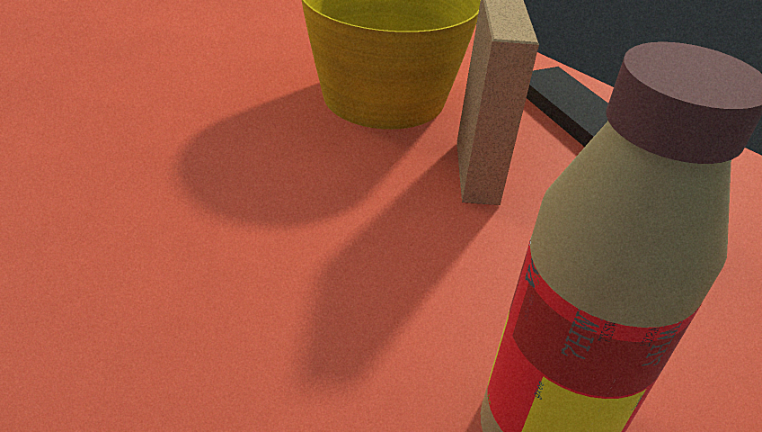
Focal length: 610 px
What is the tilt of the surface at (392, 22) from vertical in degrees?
12 degrees
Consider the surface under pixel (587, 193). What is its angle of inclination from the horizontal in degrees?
70 degrees
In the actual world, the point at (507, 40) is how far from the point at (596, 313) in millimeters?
145 millimetres
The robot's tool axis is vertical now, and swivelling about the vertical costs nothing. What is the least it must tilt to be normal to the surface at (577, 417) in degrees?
90 degrees
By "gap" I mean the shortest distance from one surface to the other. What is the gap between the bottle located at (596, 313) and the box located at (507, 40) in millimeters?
100 millimetres
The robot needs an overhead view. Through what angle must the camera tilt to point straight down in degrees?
50 degrees
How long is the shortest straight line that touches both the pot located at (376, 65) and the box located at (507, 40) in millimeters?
13 millimetres
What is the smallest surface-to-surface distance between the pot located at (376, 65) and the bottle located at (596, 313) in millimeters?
161 millimetres
